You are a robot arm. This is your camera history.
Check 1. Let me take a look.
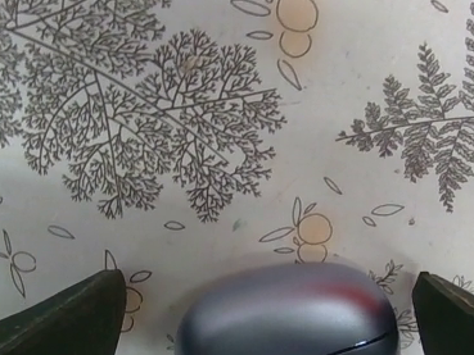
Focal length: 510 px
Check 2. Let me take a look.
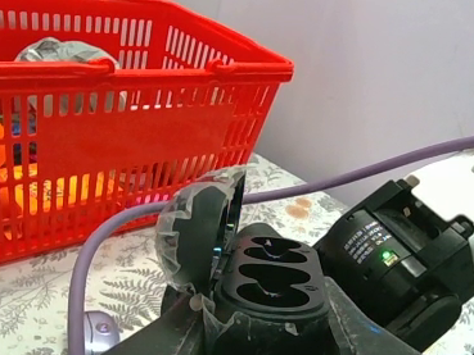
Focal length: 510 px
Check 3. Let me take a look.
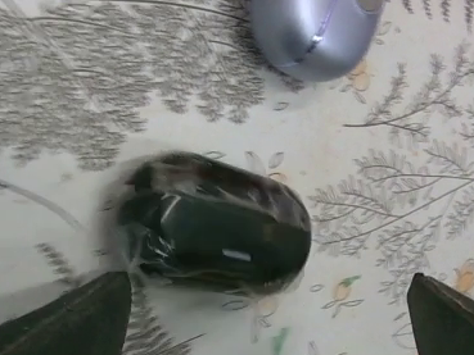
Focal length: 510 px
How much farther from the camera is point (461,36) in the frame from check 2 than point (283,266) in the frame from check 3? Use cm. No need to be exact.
61 cm

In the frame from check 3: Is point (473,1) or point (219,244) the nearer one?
point (219,244)

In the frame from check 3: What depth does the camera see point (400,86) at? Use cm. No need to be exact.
about 22 cm

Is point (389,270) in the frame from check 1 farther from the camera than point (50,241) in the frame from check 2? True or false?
false

